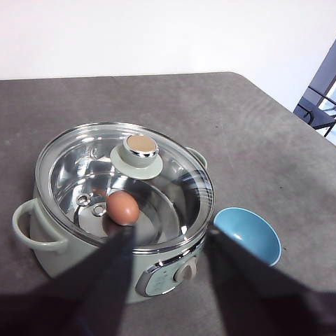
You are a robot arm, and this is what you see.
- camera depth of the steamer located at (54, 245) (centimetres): 34.8
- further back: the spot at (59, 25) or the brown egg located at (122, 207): spot at (59, 25)
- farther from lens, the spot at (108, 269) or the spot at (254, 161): spot at (254, 161)
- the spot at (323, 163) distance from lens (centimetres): 87.4
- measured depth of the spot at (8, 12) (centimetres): 67.3
